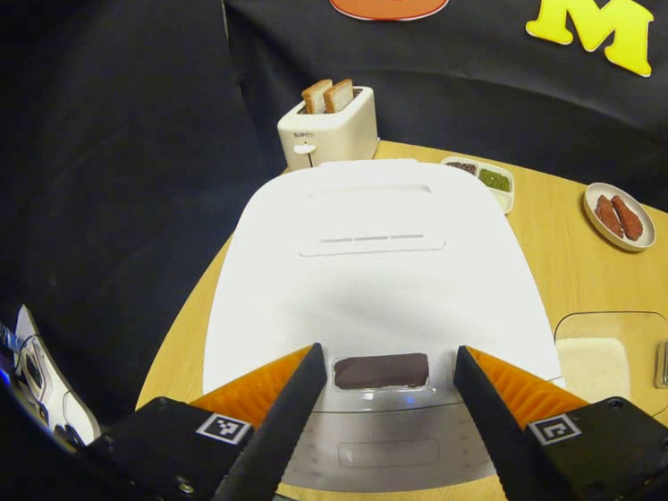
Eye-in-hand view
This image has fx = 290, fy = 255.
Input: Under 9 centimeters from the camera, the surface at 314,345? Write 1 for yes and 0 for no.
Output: 0
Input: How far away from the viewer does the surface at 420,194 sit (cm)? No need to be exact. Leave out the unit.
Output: 24
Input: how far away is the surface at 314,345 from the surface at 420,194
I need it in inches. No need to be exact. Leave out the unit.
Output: 7
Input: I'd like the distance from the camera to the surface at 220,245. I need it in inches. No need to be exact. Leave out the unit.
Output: 33
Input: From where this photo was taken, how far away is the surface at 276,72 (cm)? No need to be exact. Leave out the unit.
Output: 60
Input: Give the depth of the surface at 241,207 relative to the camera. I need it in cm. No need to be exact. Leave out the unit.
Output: 84
